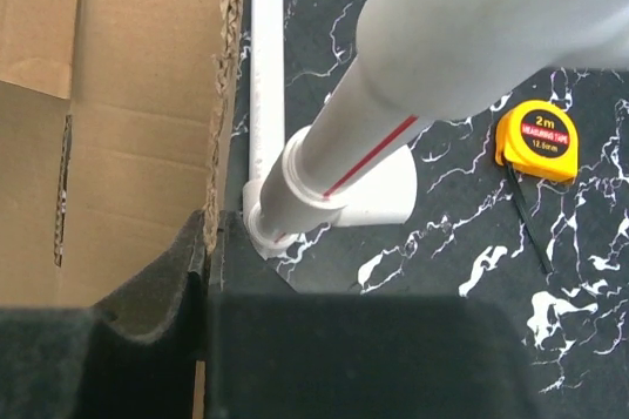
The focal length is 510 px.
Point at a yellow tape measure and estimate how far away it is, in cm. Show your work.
Pixel: (538, 140)
Opposite edges: (495, 142), (579, 142)
Span in pixels = 579 − 495 = 84 px
Real span ≈ 6.2 cm
Depth = focal length × real span / span in pixels = 510 × 6.2 / 84 = 37.6 cm
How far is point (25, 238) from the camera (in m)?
0.20
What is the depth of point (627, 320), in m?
0.36
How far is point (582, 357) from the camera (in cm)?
35.2
